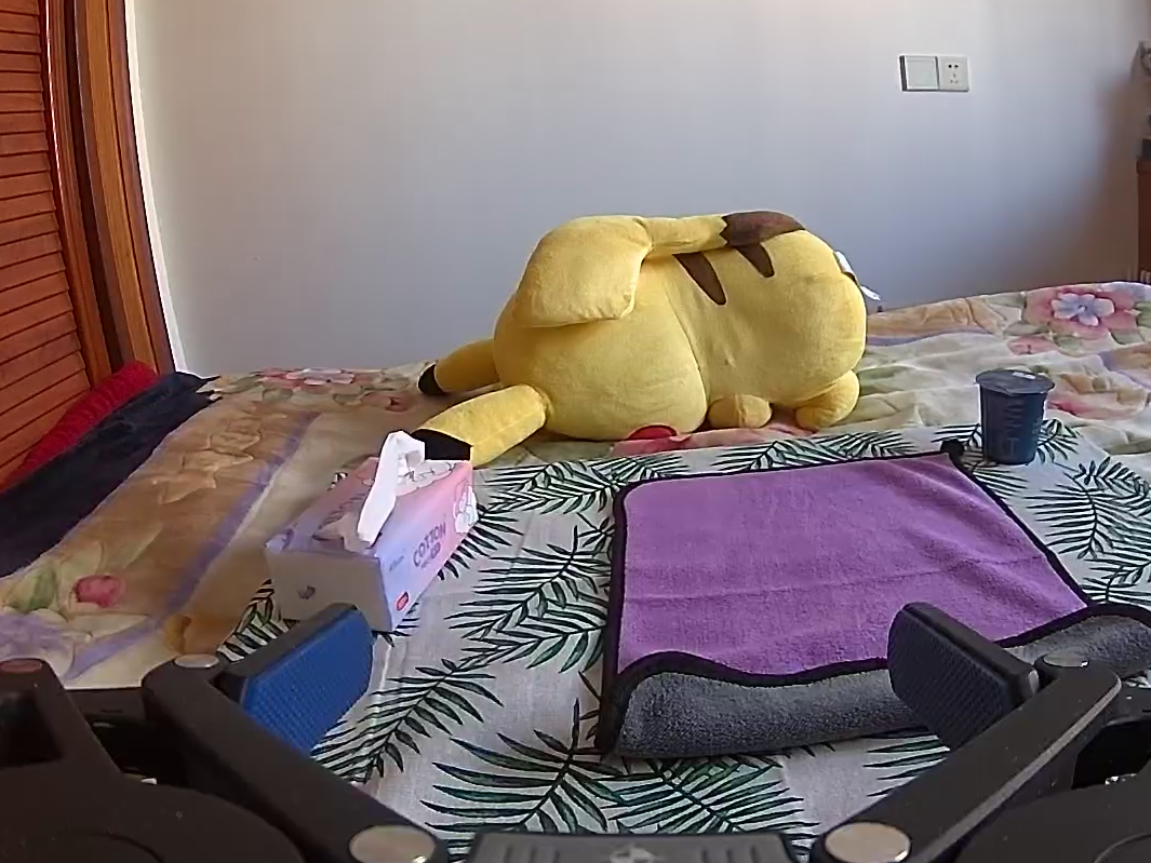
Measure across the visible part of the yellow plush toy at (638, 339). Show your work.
Actual span ≈ 21.4 cm
Endpoints: (626, 216), (647, 426)
Span in the image = √((647 - 626)² + (426 - 216)²) = 211 px
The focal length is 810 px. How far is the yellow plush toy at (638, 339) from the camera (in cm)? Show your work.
Depth = focal length · actual span / span in the image = 810 · 21.4 / 211 = 82.2 cm
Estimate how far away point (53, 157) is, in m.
0.730
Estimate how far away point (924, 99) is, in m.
1.675
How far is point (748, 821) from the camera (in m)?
0.302
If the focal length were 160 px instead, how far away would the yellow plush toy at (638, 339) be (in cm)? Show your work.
Depth = focal length · actual span / span in the image = 160 · 21.4 / 211 = 16.2 cm
